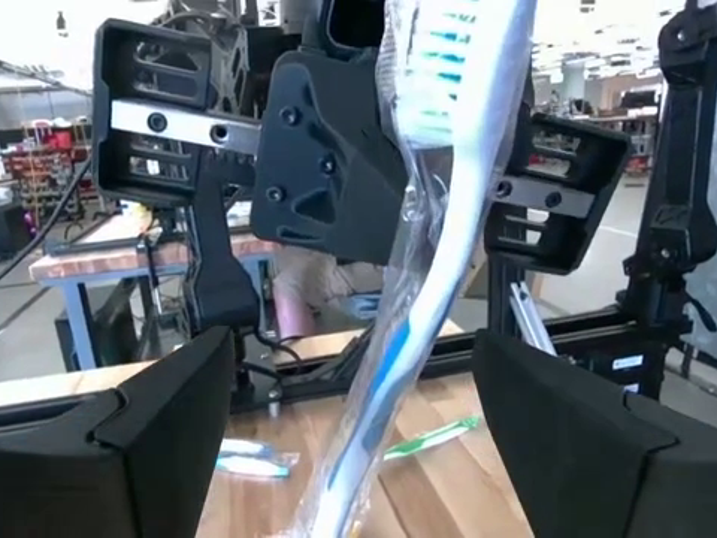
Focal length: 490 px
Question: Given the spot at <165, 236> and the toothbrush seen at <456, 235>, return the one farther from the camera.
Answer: The spot at <165, 236>, by depth.

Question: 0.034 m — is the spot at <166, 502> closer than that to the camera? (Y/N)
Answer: N

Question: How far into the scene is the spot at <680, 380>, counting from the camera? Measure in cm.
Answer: About 221.6 cm from the camera.

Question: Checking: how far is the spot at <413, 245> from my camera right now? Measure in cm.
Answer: It's 10.0 cm away.

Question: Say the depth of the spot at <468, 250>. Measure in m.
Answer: 0.095 m, roughly.

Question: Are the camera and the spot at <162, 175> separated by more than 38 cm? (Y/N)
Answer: N

